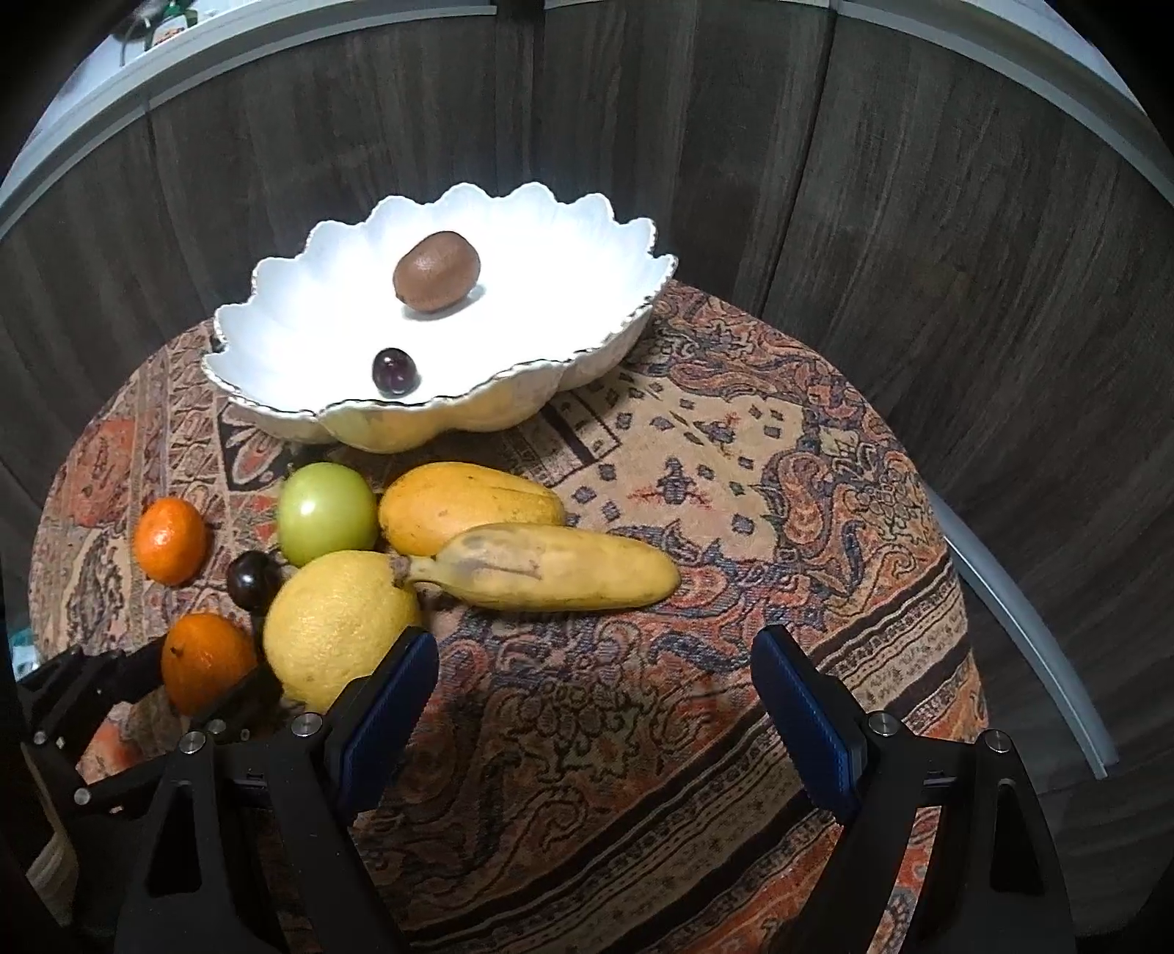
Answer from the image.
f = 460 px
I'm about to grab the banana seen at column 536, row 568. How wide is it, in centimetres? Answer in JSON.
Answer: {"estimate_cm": 2.8}
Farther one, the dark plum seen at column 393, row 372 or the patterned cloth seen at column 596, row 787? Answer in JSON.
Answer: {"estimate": "dark plum"}
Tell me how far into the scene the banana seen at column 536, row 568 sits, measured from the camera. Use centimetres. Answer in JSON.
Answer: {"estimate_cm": 14.3}
